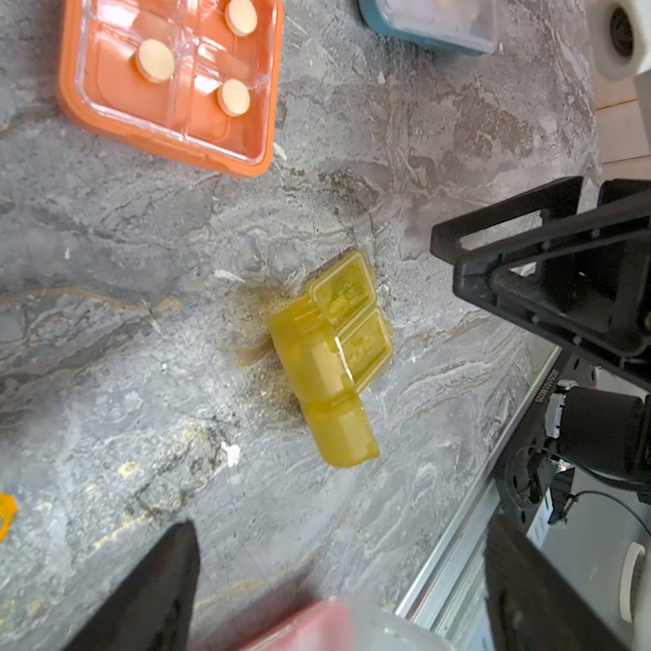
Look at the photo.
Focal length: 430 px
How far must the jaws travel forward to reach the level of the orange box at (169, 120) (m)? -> Approx. 0.08 m
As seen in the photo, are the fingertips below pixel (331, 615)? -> No
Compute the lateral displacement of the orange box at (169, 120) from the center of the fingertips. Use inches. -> Left: 2 in
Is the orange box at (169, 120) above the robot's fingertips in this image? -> Yes
